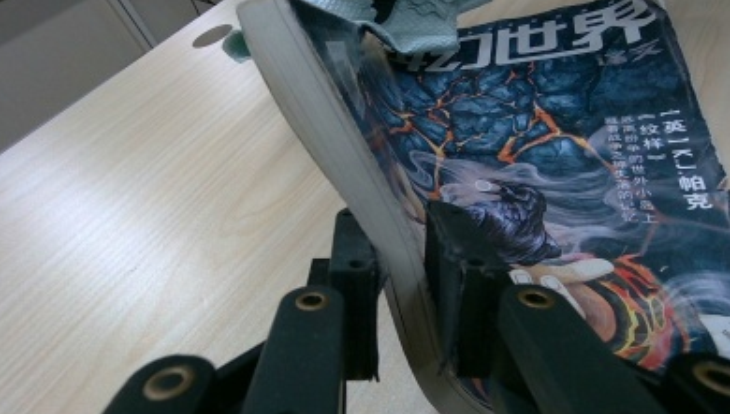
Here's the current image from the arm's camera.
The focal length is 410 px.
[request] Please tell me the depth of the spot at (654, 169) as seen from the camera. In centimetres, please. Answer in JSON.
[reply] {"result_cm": 16.7}
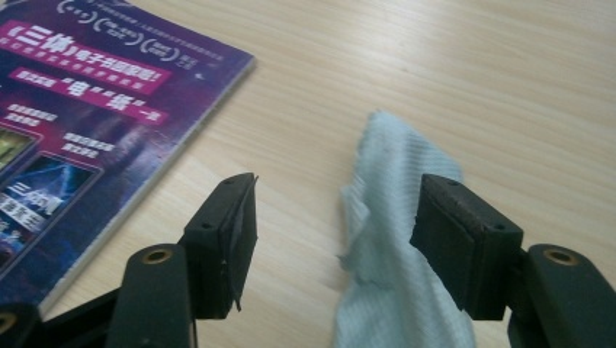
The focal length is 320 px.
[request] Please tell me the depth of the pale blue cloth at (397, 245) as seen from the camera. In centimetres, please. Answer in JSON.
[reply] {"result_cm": 15.4}
